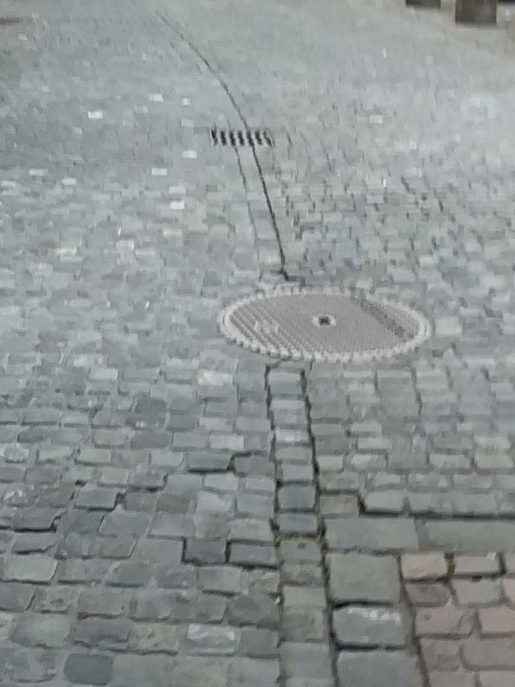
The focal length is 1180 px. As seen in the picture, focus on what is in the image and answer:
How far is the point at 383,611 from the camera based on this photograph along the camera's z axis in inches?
94.3

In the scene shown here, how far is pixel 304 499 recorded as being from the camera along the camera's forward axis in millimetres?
2826

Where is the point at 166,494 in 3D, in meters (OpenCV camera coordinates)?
(-0.21, 0.35, 2.83)

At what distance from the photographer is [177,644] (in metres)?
2.27

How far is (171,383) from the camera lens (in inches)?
136

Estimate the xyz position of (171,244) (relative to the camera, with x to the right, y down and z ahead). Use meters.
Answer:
(-0.35, -0.40, 4.79)

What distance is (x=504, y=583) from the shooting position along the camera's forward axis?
2.49m

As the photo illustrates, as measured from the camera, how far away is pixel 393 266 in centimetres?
456

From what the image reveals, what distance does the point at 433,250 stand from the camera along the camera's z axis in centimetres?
476

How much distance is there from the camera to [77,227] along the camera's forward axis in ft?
16.2

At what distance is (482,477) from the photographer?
9.64 feet
